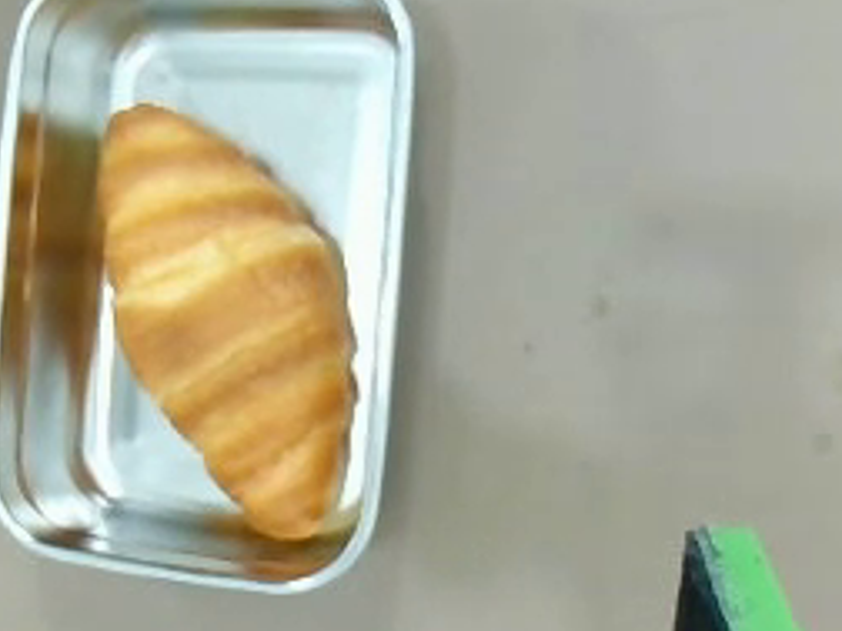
Measured across, the croissant at column 225, row 275 comes to 68 mm.
